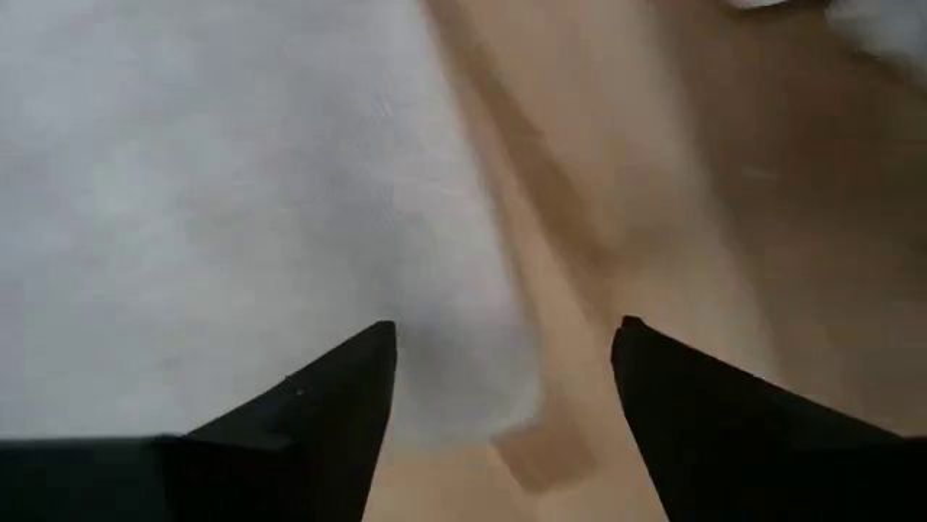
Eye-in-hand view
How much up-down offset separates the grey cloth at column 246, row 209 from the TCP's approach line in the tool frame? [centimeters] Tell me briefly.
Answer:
Roughly 2.5 cm up.
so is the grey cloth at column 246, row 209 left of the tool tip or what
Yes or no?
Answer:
yes
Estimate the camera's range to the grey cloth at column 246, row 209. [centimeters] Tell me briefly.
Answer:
The camera is 12.6 cm from the grey cloth at column 246, row 209.
